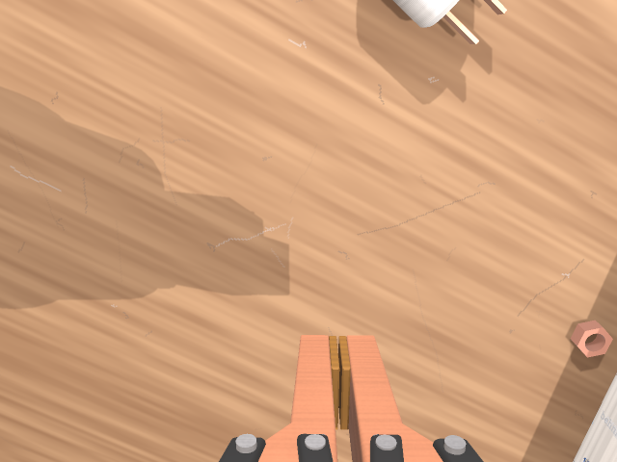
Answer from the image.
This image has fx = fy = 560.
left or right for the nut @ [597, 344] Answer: right
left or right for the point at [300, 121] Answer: left
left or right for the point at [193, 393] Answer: left
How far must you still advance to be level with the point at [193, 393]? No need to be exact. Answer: around 6 centimeters
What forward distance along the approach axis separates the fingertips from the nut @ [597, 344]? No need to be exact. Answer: around 6 centimeters
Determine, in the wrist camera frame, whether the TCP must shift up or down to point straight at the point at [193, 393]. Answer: down
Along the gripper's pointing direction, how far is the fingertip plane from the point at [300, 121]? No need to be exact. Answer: around 6 centimeters
